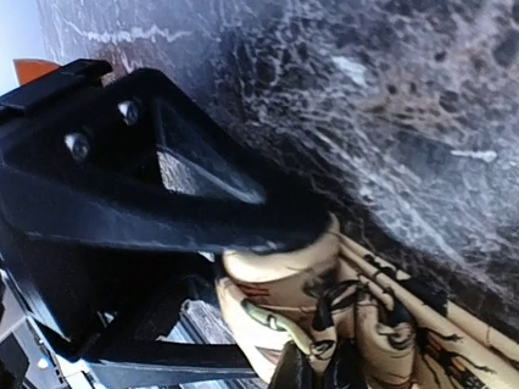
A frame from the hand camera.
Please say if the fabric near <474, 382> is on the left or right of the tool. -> right
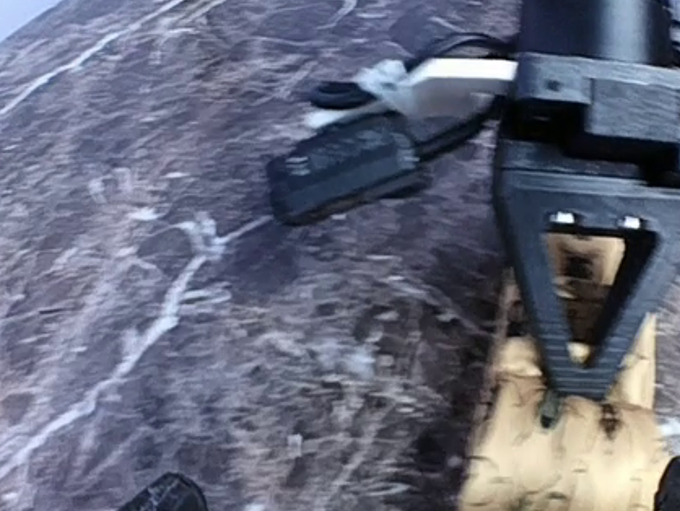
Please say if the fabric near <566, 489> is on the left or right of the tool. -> right
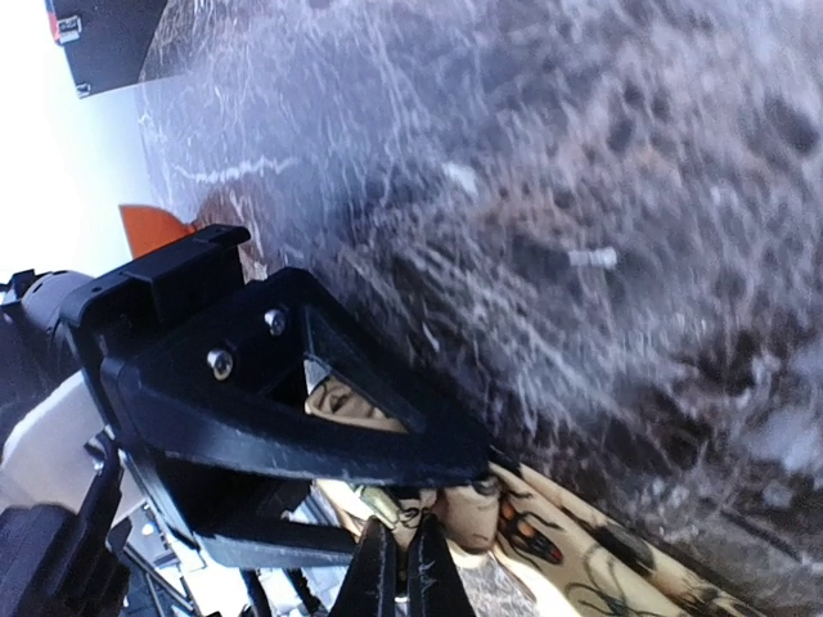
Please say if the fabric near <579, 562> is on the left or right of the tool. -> right
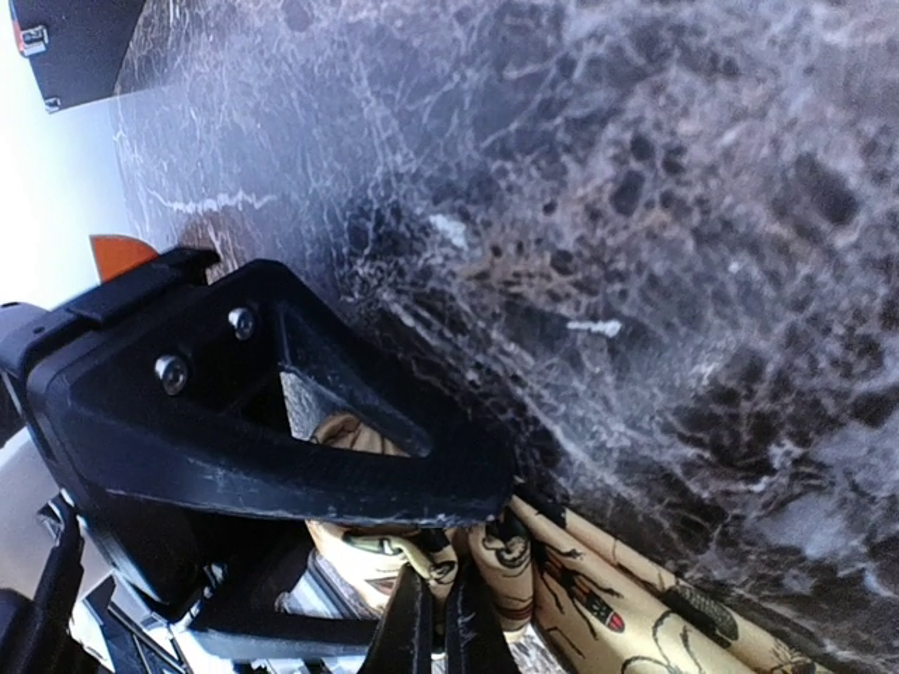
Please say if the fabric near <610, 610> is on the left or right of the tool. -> right
